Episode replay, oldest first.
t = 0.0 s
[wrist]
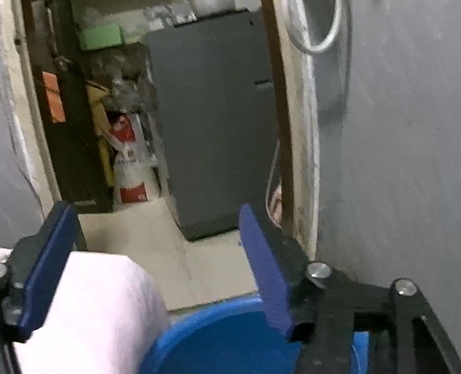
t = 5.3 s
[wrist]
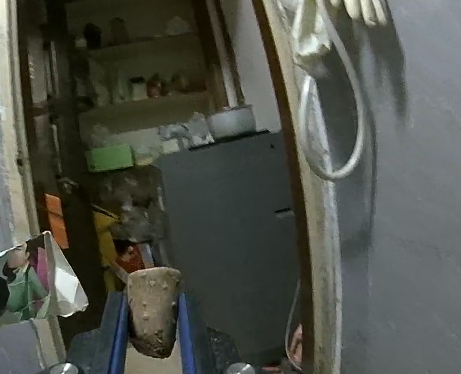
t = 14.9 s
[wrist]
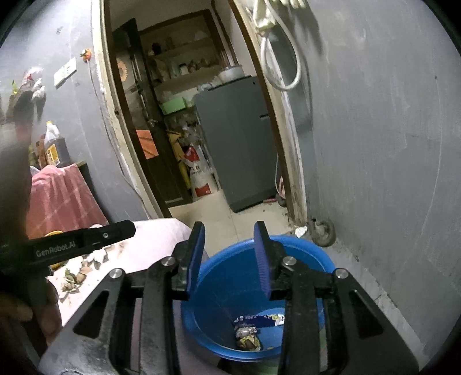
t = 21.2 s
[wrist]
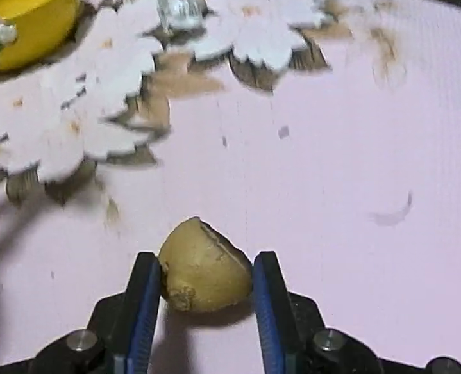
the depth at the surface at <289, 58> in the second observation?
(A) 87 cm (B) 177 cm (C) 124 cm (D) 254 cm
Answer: (A)
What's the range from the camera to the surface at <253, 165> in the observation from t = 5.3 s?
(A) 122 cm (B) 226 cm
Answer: (A)
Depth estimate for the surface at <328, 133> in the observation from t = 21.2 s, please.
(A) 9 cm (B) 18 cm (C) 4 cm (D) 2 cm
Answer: (B)
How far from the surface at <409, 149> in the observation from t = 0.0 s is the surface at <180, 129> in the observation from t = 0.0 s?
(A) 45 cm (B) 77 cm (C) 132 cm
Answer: (B)
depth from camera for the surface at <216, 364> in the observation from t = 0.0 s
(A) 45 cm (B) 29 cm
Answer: (A)
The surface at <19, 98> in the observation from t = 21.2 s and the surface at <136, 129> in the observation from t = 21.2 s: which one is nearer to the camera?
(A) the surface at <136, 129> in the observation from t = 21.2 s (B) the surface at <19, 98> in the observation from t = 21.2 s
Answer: (A)
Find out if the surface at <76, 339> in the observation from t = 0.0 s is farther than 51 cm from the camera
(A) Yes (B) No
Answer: (B)
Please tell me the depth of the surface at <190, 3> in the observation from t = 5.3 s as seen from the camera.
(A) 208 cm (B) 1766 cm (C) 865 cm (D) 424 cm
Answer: (A)
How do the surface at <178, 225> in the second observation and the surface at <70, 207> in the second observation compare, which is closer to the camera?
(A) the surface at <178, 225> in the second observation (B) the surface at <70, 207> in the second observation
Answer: (A)
